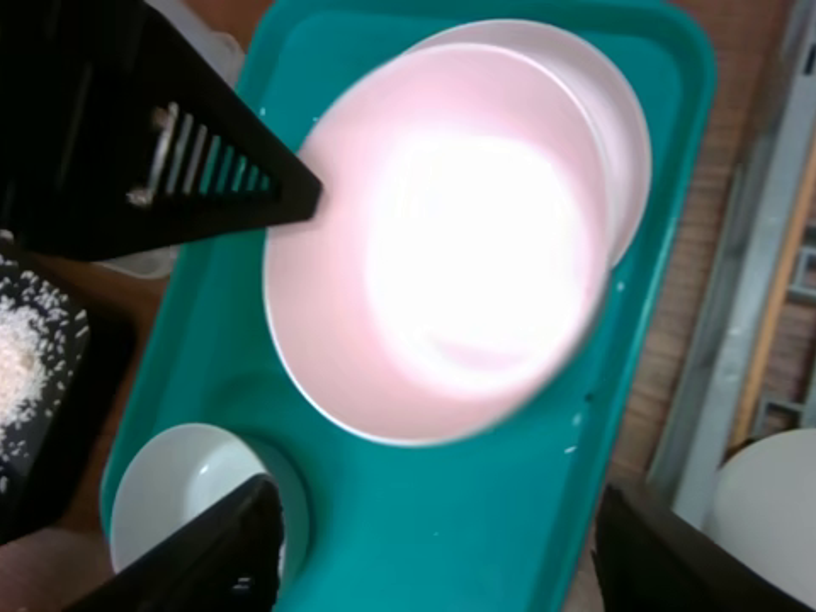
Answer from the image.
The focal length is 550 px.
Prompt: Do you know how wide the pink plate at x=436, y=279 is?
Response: 10.4 cm

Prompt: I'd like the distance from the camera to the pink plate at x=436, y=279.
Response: 21.4 cm

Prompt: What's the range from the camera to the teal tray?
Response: 30.3 cm

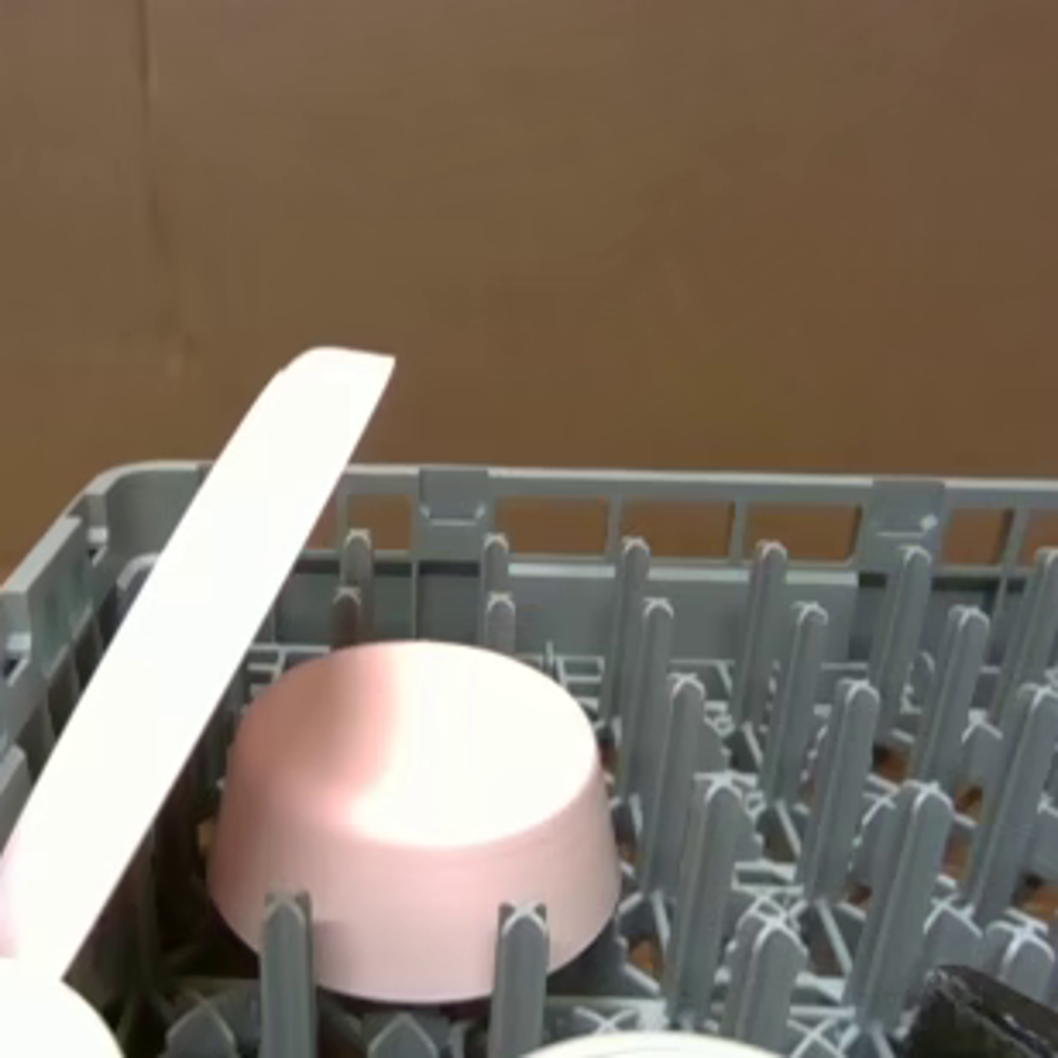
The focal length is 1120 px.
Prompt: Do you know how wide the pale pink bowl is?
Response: 10.2 cm

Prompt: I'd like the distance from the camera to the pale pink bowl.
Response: 27.0 cm

